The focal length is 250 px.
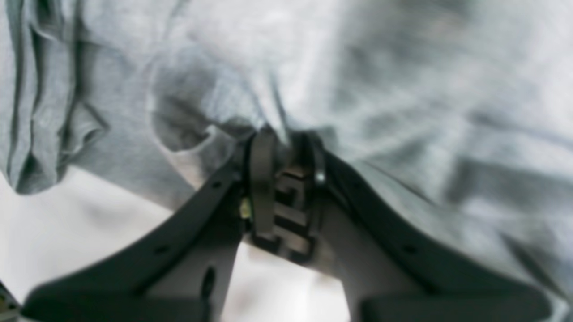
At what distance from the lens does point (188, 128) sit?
12.0 cm

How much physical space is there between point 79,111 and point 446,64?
178 mm

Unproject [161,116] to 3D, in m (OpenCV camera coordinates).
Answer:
(-0.061, -0.022, 0.119)

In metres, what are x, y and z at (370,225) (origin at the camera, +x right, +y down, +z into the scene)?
(0.022, 0.017, 0.064)

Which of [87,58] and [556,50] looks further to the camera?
[87,58]

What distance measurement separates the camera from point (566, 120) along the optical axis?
93 millimetres

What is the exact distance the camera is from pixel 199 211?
0.231 ft

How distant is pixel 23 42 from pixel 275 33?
0.13 metres

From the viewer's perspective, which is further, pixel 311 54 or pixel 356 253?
pixel 311 54

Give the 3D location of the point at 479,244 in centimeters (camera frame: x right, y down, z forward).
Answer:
(8.7, 3.8, 11.0)

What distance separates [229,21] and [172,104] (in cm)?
4.7

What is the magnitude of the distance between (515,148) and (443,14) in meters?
0.06

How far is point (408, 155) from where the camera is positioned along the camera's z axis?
0.347ft

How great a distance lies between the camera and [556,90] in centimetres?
9.1

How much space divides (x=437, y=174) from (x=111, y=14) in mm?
163

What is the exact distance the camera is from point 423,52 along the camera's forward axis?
9.6 centimetres

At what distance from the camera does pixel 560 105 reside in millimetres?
92

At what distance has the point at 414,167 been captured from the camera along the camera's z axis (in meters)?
0.11

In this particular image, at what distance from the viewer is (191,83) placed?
0.377 ft

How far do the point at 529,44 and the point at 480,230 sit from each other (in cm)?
7.7
